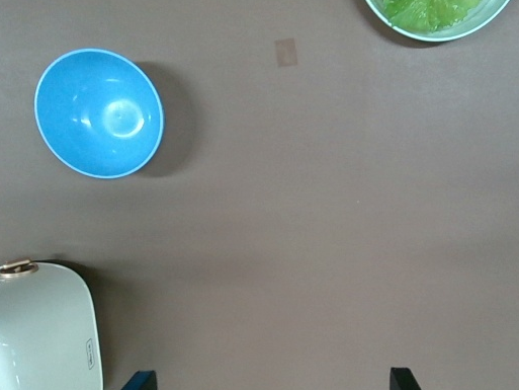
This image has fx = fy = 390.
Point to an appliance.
(x=34, y=357)

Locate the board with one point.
no board in view

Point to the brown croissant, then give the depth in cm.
no brown croissant in view

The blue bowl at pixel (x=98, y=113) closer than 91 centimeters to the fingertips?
yes

